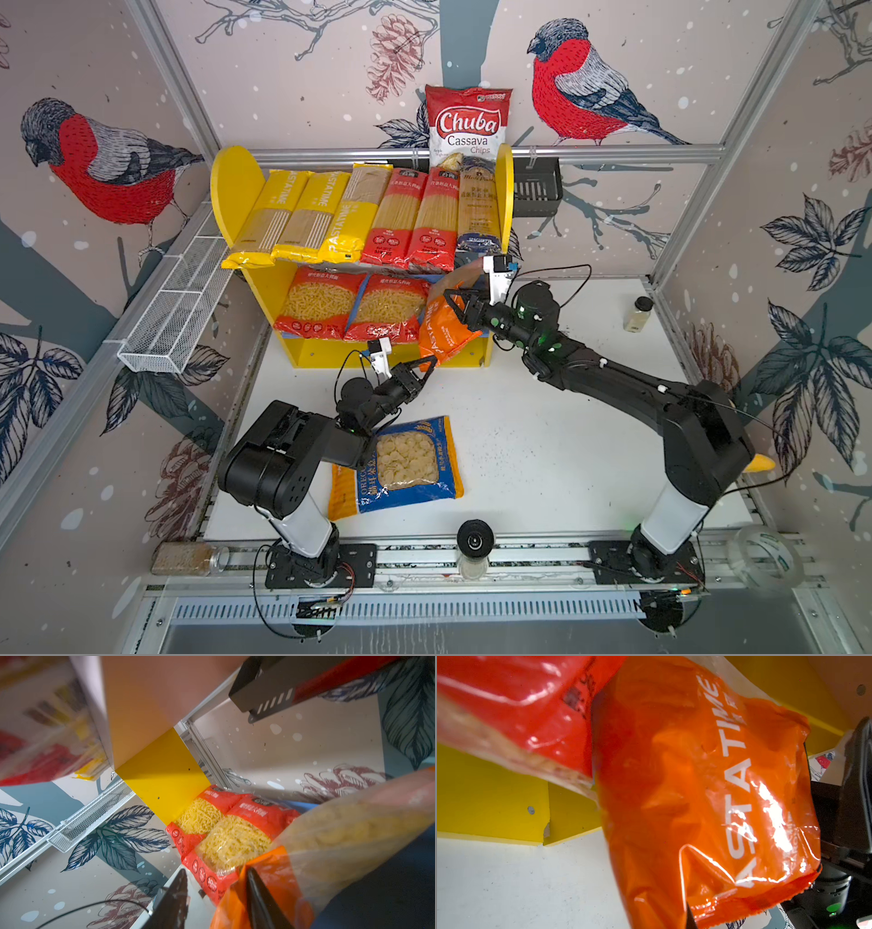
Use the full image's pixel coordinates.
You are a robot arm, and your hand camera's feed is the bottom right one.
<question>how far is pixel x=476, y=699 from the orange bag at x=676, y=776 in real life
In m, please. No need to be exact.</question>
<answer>Looks like 0.06 m.</answer>
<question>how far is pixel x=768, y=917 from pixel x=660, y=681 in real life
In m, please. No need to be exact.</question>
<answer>Looks like 0.80 m.</answer>
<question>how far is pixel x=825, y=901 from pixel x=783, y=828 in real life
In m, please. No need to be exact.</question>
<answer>Looks like 0.15 m.</answer>
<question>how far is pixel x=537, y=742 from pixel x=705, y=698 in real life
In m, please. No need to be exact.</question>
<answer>Looks like 0.08 m.</answer>
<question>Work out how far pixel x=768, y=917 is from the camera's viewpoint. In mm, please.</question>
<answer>636 mm, roughly.</answer>
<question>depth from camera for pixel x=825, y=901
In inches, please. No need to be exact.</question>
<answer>About 7 in from the camera.</answer>
